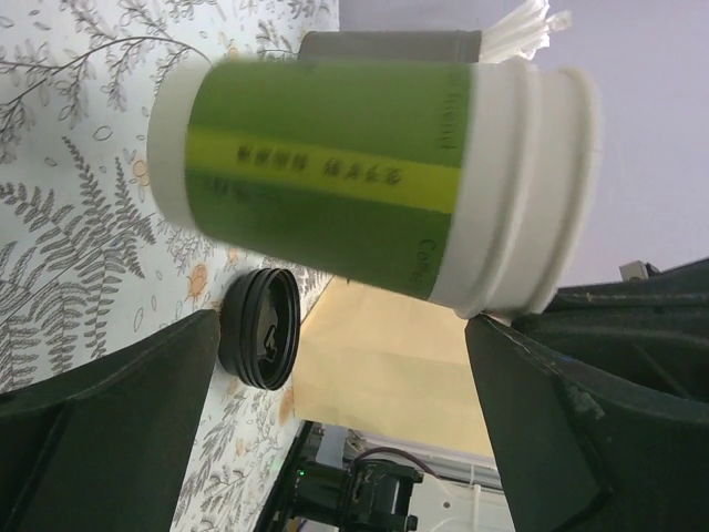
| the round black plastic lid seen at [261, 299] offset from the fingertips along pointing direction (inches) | 4 |
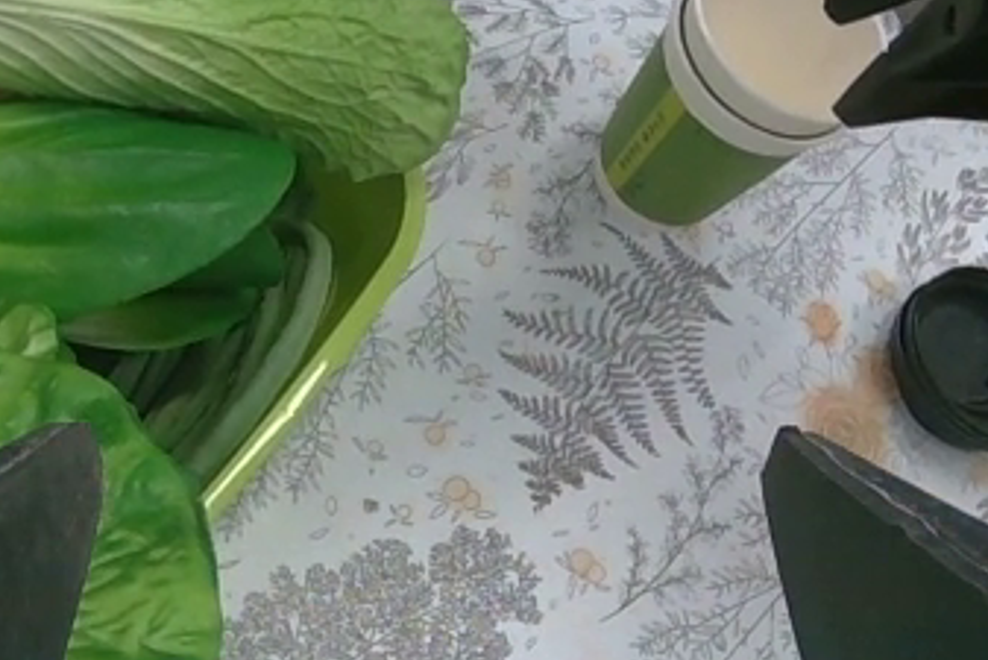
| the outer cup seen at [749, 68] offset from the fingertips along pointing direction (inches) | 11 |
